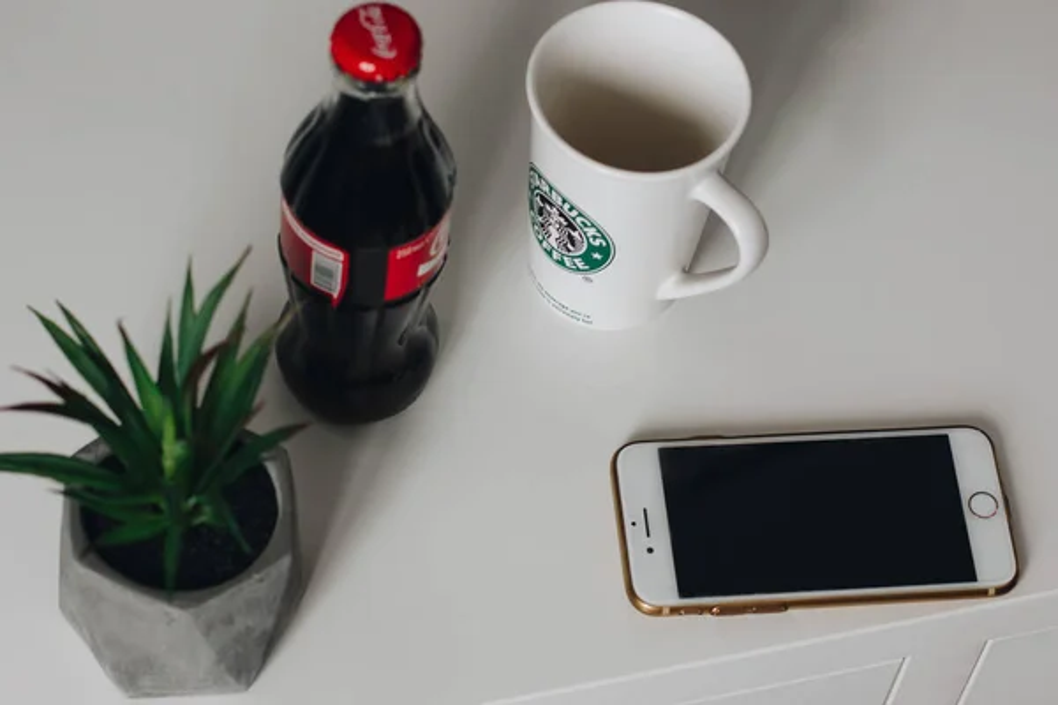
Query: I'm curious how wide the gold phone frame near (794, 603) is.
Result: 2.5in
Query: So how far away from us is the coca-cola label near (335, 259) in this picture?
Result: 31.0in
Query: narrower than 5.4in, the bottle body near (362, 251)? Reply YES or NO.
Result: YES
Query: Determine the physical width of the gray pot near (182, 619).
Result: 3.4in
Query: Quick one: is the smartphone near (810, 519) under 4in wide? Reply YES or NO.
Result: YES
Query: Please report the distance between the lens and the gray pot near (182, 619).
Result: 29.9in
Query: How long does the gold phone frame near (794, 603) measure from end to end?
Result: 5.7in
